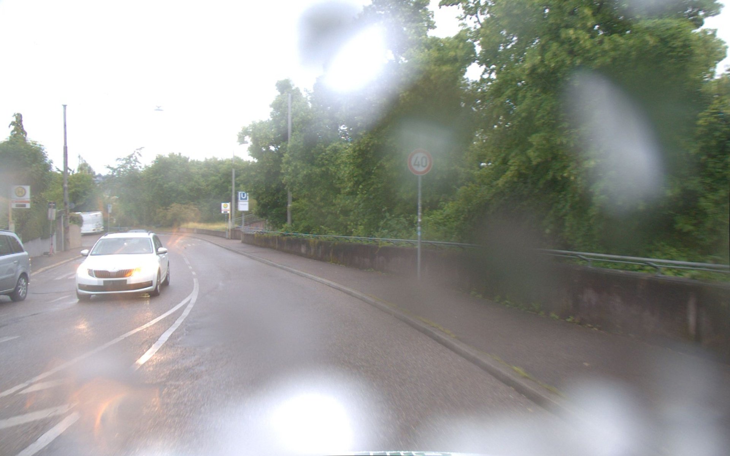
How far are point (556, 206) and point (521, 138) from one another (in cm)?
149

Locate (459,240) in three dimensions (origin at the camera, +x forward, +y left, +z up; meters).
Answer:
(14.74, -2.14, -0.37)

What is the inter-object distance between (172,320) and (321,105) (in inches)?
793

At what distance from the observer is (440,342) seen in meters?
8.30

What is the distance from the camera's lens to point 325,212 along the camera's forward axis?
94.1 feet

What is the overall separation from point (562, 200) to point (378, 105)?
30.9 ft

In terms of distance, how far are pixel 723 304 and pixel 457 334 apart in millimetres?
3302

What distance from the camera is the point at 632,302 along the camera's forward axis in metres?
7.79

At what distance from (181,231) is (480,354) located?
244ft

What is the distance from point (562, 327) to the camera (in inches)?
347

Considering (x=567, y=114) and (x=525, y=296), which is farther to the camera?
(x=567, y=114)

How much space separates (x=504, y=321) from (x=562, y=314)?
0.87m

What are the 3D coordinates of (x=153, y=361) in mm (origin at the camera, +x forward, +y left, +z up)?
(7503, 2658, -1605)

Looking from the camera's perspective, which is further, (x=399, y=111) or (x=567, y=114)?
(x=399, y=111)

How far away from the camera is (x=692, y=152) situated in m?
9.73

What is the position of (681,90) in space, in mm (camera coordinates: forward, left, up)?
(10466, -5303, 2179)

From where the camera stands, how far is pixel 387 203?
2145cm

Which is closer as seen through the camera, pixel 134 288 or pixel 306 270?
pixel 134 288

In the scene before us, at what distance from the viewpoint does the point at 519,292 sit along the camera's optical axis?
1066cm

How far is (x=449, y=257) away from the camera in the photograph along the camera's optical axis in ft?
45.0

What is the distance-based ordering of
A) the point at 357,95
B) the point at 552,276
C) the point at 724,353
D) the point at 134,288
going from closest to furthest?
the point at 724,353, the point at 552,276, the point at 134,288, the point at 357,95

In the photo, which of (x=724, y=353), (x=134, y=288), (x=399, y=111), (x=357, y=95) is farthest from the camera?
(x=357, y=95)

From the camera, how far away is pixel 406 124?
65.8ft
